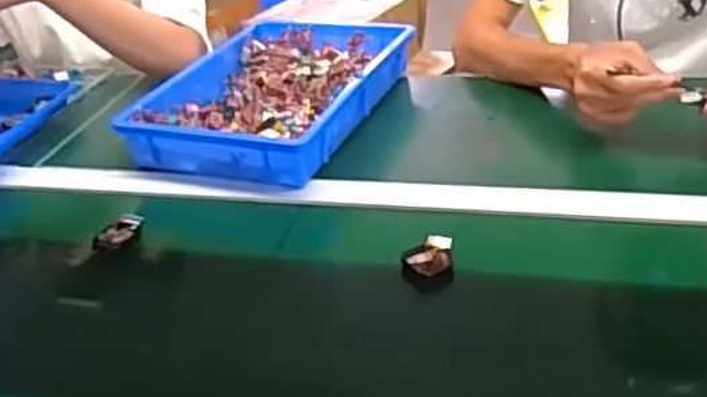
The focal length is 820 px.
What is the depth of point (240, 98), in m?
1.014
